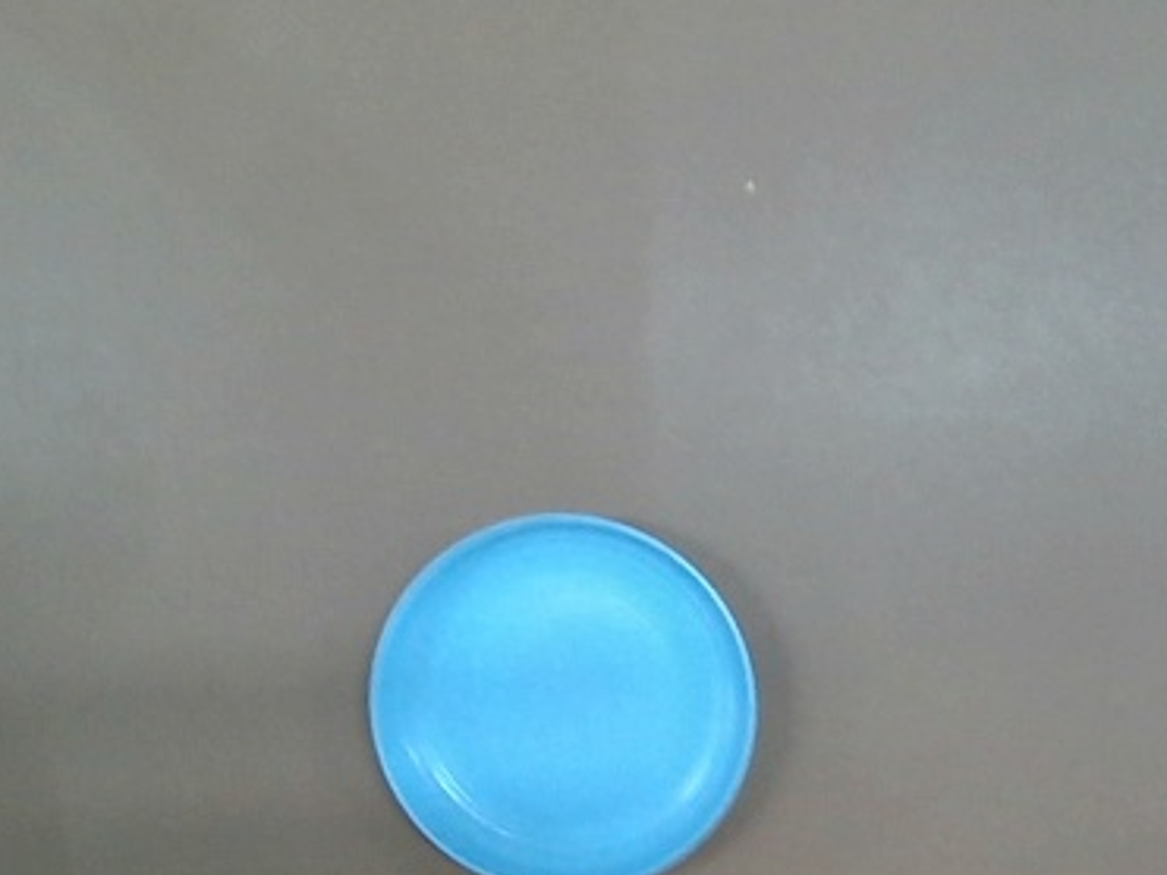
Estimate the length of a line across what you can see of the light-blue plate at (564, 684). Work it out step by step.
True size ≈ 19.9 cm
Opposite edges: (372, 703), (756, 703)
Size in pixels = 756 - 372 = 384 px
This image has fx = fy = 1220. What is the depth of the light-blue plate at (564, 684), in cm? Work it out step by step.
Distance = focal length × true size / size in pixels = 1220 × 19.9 / 384 = 63.2 cm
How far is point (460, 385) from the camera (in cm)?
63.4
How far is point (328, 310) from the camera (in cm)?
63.2
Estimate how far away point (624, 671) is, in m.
0.64
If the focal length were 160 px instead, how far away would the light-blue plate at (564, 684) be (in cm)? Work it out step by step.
Distance = focal length × true size / size in pixels = 160 × 19.9 / 384 = 8.3 cm
